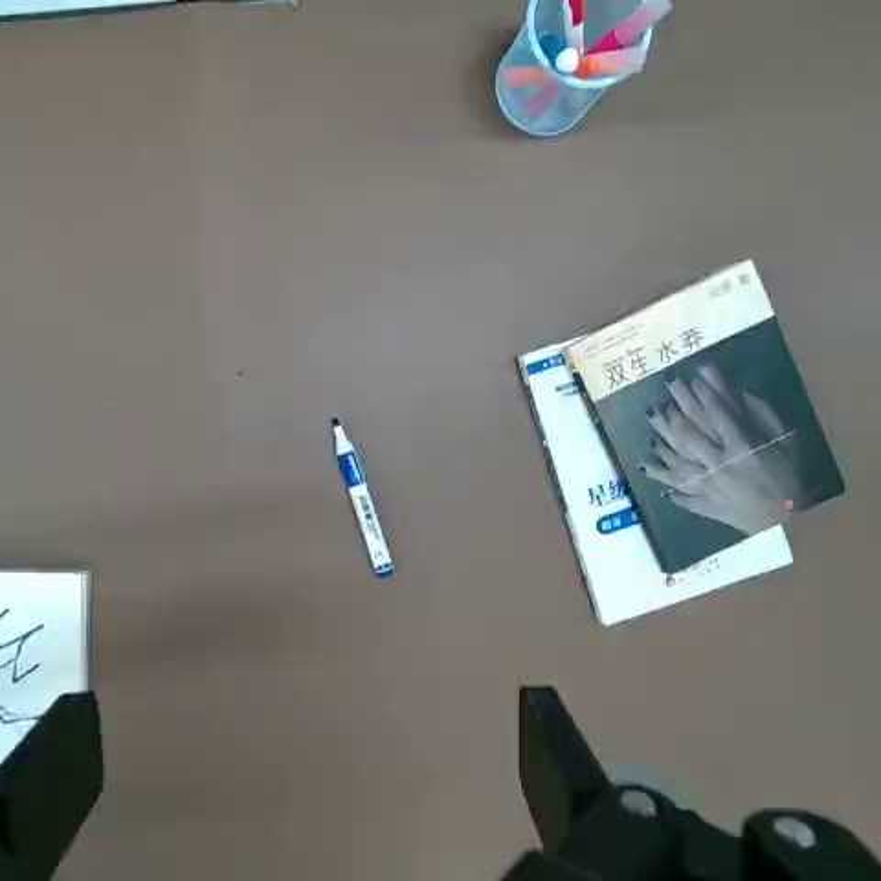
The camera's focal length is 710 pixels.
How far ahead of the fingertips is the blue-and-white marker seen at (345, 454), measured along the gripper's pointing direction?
approximately 43.0 cm
